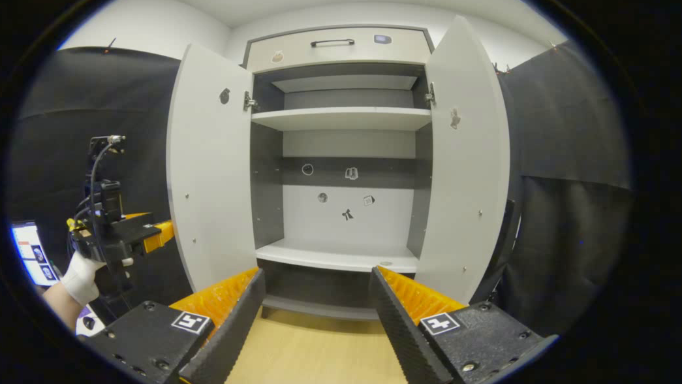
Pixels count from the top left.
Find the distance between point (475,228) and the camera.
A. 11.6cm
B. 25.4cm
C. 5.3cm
B
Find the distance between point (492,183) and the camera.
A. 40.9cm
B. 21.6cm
B
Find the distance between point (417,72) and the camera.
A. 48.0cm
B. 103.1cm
A
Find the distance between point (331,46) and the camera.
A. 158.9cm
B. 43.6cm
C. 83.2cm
B
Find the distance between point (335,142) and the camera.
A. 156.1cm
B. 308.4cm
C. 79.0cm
C
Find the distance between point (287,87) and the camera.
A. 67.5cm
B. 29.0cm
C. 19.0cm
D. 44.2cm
A
